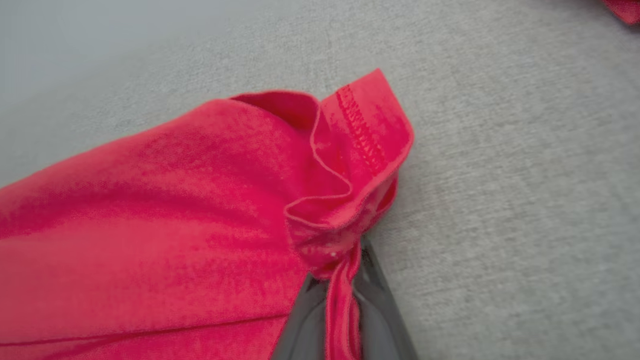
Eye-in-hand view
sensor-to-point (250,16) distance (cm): 25.9
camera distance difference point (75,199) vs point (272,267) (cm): 3.5
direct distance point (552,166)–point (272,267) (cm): 9.5
